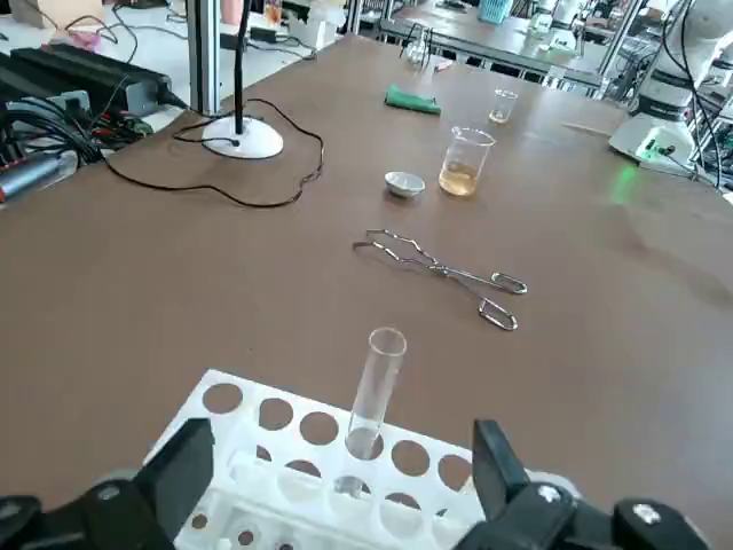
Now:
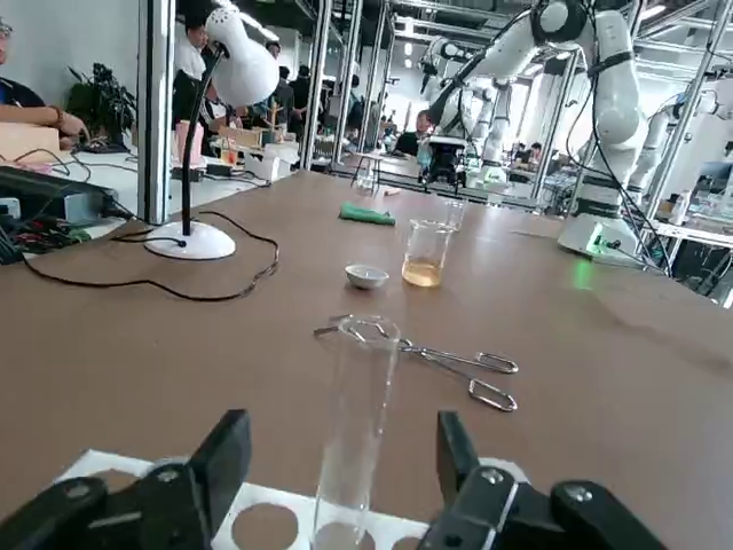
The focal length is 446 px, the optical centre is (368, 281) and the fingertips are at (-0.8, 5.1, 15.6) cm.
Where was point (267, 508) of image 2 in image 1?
[319, 415]
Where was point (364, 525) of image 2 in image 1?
[379, 430]
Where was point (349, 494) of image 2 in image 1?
[372, 412]
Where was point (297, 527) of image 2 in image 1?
[337, 429]
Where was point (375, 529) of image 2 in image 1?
[384, 433]
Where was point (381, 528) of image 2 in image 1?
[389, 433]
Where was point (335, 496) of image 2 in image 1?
[363, 414]
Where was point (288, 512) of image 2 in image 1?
[332, 419]
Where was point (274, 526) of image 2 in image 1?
[324, 427]
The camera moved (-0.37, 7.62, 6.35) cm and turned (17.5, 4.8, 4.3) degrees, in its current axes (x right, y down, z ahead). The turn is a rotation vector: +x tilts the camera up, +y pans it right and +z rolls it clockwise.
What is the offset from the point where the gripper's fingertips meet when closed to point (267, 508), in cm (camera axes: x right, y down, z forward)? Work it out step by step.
Same point in image 1: (319, 415)
Lens distortion: small
Without the rotation = (319, 415) rotated by (-17.5, -4.8, -4.3) degrees = (287, 593)
Shift in y = 593 - 508 = 85 px
Pixels from centre = 593 - 281 = 312 px
Depth = (focal length × move down - pixels from centre × move ahead) / shift = (446 × 7.62 - 312 × 6.35) / 85 = (3398.52 - 1981.2) / 85 = 1417.32 / 85 = 16.7 cm
Right of the camera = (x - centre x) × depth / focal length = (267 - 368) × 16.7 / 446 = -3.8 cm
Down from the camera = (y - centre y) × depth / focal length = (508 - 281) × 16.7 / 446 = 8.5 cm
Offset = (right, down, depth) - fingertips = (-3.8, 8.5, 16.7) - (-0.8, 5.1, 15.6) = (-3.0, 3.4, 1.1) cm
Between the fingers? no
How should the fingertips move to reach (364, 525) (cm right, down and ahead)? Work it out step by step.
Same point in image 1: (379, 430)
Lens distortion: small
Without the rotation = (379, 430) rotated by (-17.5, -4.8, -4.3) degrees = (359, 605)
Shift in y = 605 - 525 = 80 px
Pixels from centre = 605 - 281 = 324 px
Depth = (focal length × move down - pixels from centre × move ahead) / shift = (446 × 7.62 - 324 × 6.35) / 80 = (3398.52 - 2057.4) / 80 = 1341.12 / 80 = 16.8 cm
Right of the camera = (x - centre x) × depth / focal length = (364 - 368) × 16.8 / 446 = -0.2 cm
Down from the camera = (y - centre y) × depth / focal length = (525 - 281) × 16.8 / 446 = 9.2 cm
Offset = (right, down, depth) - fingertips = (-0.2, 9.2, 16.8) - (-0.8, 5.1, 15.6) = (0.6, 4.1, 1.2) cm
Between the fingers? no
